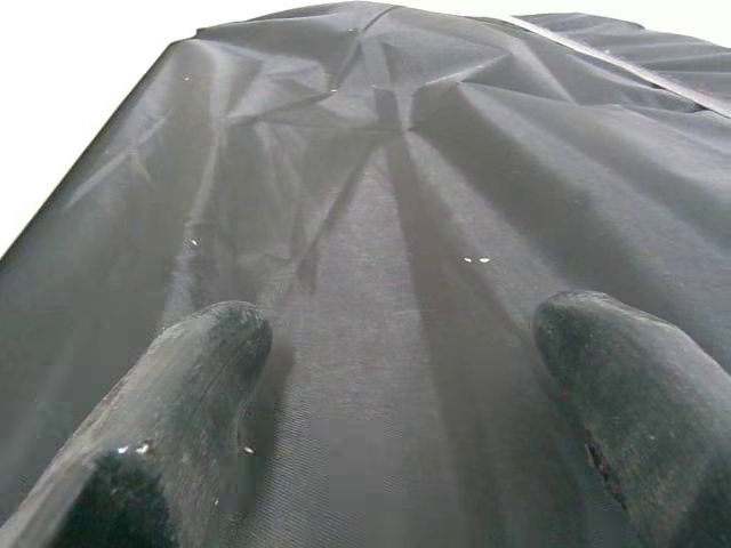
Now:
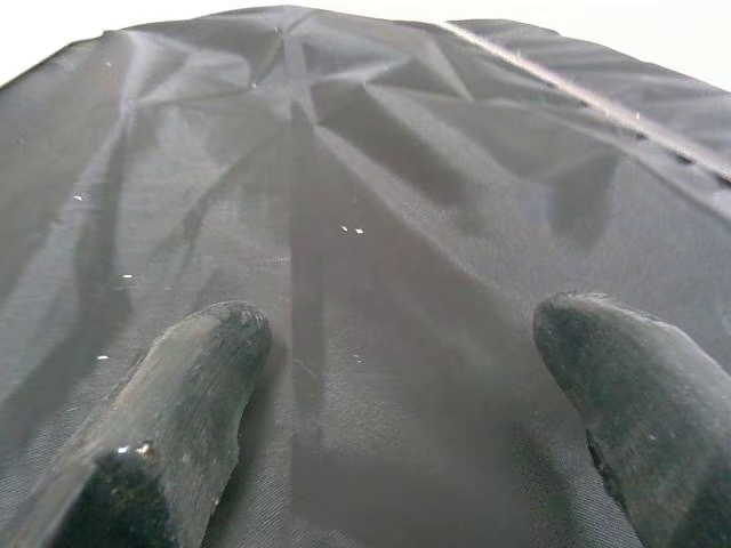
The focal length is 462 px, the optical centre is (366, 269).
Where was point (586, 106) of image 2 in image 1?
[701, 109]
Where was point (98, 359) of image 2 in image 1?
hidden
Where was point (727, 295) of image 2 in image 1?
out of view
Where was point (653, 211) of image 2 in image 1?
out of view
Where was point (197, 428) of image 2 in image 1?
on the gripper
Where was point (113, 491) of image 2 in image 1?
on the gripper
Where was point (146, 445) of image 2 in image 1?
on the gripper
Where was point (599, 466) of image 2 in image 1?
on the gripper
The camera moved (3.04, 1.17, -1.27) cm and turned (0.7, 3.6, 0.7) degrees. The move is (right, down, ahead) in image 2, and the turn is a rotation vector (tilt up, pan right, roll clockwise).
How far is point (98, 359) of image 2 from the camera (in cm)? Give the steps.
Match in image 1: hidden, so can't triangulate
Depth by eye: about 11.3 cm
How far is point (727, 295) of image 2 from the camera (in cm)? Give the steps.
Match in image 1: out of view, so can't triangulate
Depth by eye: about 13.7 cm
